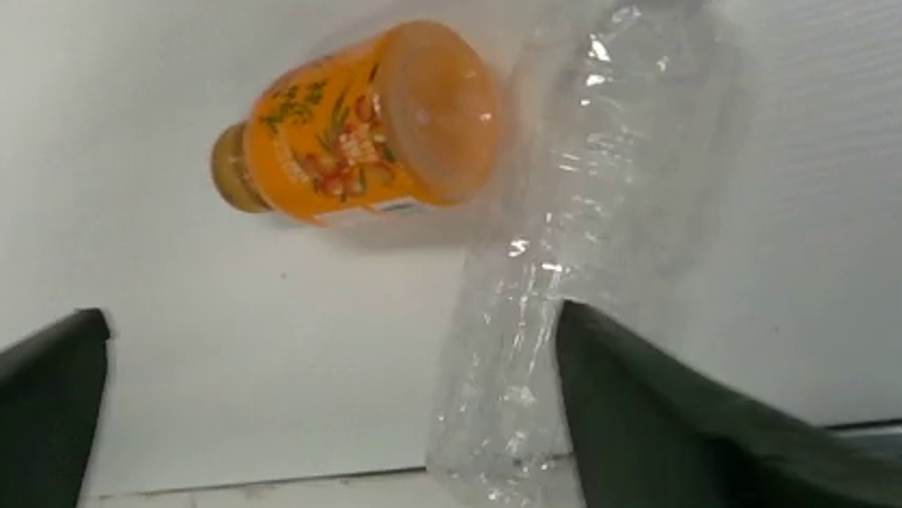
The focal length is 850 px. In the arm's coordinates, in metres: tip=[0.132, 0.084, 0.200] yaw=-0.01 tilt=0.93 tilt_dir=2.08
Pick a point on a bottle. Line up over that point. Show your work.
Bottle: at (379, 130)
Going straight down, the gripper lands at: (635, 221)
Offset right in the image ≈ -0.055 m
Offset up in the image ≈ 0.033 m
Image right, in the arm's axes = (cos(yaw), sin(yaw)) = (cos(-0.01), sin(-0.01)) = (1.000, -0.010)
Image up, in the arm's axes = (-sin(yaw), cos(yaw)) = (0.010, 1.000)
Move = offset right * image right + offset up * image up = -0.055 * (1.000, -0.010) + 0.033 * (0.010, 1.000) = (-0.055, 0.034) m
New position = tip + move = (0.132, 0.084) + (-0.055, 0.034) = (0.077, 0.118) m
Length of the move = sqrt((-0.055)^2 + 0.034^2) = 0.065 m
Lined up before moving (within 0.02 m)? 0.065 >= 0.02, so no
